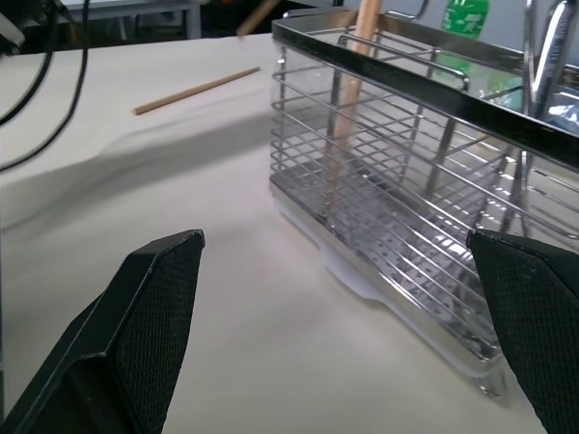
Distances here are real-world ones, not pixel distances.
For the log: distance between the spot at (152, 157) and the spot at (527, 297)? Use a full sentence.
Measured point to point, the spot at (152, 157) and the spot at (527, 297) are 14.0 inches apart.
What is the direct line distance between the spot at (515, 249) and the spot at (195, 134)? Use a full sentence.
In the real scene, the spot at (515, 249) and the spot at (195, 134) are separated by 15.1 inches, point to point.
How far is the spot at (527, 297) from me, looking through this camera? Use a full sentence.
The z-distance from the camera to the spot at (527, 297) is 3.0 inches.
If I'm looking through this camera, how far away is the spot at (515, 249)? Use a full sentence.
Measured from the camera, the spot at (515, 249) is 3.2 inches away.
